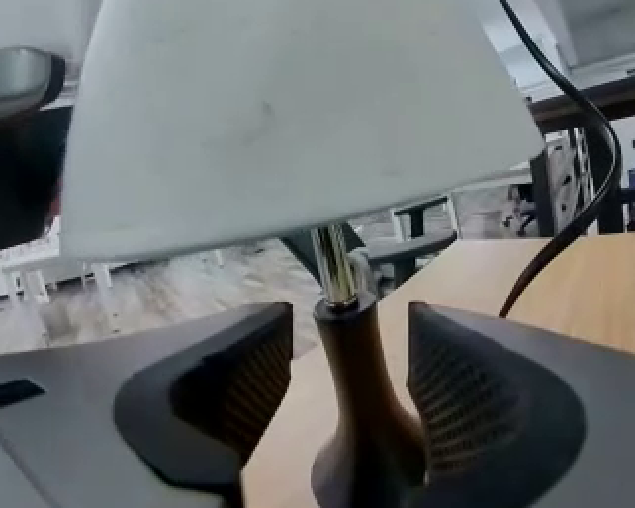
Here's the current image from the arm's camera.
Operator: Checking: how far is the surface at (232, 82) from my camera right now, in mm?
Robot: approx. 55 millimeters
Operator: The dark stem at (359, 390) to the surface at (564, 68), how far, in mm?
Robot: approx. 6587 millimeters
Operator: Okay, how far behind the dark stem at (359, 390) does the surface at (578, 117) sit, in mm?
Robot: approx. 256 millimeters
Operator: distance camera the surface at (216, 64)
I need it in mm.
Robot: approx. 55 millimeters
